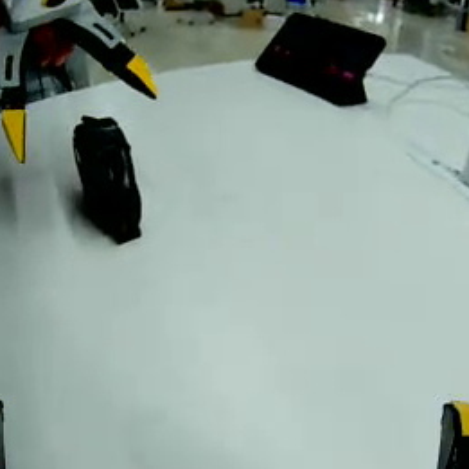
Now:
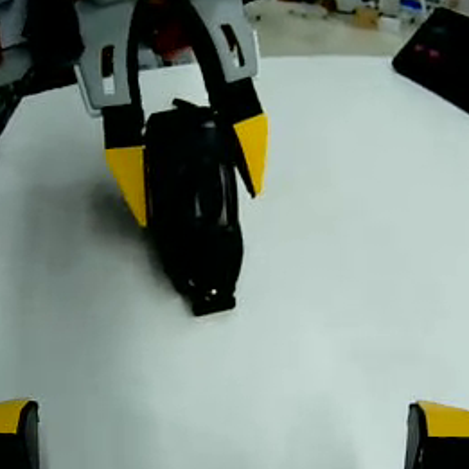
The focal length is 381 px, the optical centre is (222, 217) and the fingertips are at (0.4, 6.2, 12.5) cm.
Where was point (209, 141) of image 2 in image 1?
[117, 136]
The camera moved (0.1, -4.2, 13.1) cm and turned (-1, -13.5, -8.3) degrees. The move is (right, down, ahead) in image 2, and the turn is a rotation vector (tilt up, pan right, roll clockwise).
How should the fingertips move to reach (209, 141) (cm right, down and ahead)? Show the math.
In image 1: (117, 136)
Lens distortion: too large to triangulate
Depth ≈ 18.4 cm
Right of the camera = (x − centre x) × depth / focal length = (209 − 222) × 18.4 / 381 = -0.6 cm
Down from the camera = (y − centre y) × depth / focal length = (141 − 217) × 18.4 / 381 = -3.7 cm
From the fingertips = (right, down, depth) − fingertips = (-0.6, -3.7, 18.4) − (0.4, 6.2, 12.5) = (-1.0, -9.9, 5.9) cm
If I closed now, would that point be between the fingertips? no
